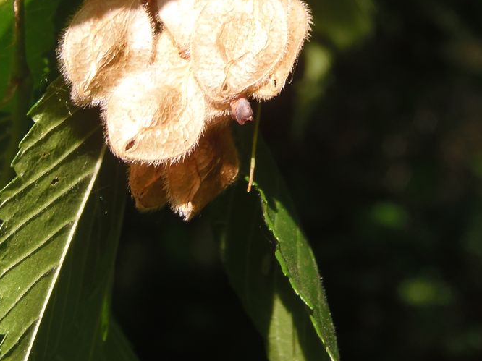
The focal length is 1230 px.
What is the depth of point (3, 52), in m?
0.160
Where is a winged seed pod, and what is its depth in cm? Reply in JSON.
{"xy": [108, 32], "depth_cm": 13.9}
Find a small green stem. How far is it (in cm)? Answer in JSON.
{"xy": [254, 149], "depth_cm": 15.0}
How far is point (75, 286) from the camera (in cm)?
15.6
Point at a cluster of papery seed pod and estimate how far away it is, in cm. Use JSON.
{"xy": [187, 51], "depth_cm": 14.0}
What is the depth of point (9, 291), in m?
0.146
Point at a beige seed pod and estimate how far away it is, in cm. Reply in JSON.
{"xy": [155, 109], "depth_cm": 13.7}
